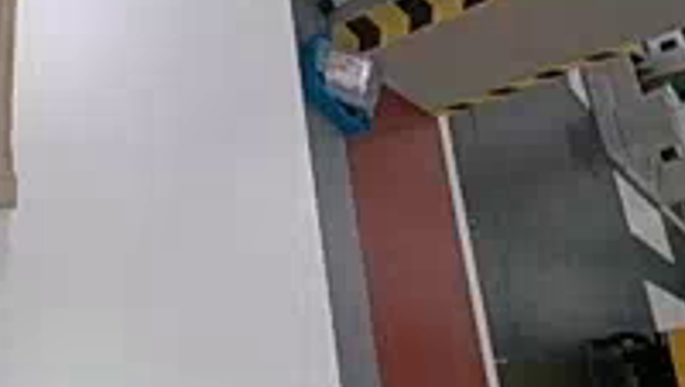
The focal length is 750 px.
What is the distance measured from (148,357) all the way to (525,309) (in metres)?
3.310

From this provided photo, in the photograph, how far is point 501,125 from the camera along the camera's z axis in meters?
4.034

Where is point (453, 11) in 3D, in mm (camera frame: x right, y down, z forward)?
(336, -563, 2337)

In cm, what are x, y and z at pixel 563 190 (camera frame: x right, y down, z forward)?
(134.6, -2.5, 478.7)

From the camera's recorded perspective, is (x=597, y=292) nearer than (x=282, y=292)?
No

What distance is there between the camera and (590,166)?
18.995 ft

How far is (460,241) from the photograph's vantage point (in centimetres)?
302.6

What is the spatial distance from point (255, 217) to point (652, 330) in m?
6.169

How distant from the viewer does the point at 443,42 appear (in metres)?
2.546

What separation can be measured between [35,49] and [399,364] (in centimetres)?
206.0

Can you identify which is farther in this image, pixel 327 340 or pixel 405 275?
pixel 405 275

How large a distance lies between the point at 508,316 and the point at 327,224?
56.22 inches

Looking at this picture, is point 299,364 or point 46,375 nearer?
point 46,375

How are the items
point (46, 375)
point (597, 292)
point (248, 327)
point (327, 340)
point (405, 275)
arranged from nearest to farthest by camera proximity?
point (46, 375) < point (248, 327) < point (327, 340) < point (405, 275) < point (597, 292)

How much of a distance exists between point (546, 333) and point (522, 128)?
126.8 centimetres

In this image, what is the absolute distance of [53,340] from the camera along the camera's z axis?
30.8 centimetres

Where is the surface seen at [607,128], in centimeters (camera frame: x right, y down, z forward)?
(220.2, -55.3, 651.7)

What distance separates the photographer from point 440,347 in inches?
101.91

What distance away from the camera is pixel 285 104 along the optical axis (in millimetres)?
530

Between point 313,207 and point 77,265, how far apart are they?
217 mm

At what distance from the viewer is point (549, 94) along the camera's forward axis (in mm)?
5272

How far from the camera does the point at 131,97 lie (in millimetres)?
392

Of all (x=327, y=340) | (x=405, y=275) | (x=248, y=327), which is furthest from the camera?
(x=405, y=275)
